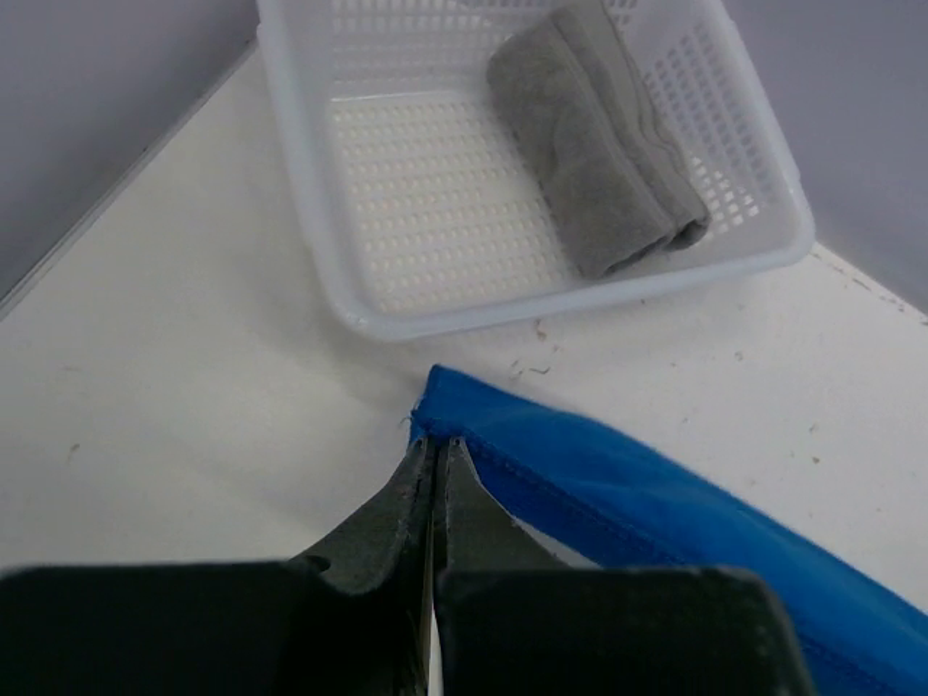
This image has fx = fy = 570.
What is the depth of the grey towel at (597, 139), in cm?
42.2
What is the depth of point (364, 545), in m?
0.080
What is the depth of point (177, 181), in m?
0.393
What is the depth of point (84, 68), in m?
0.343
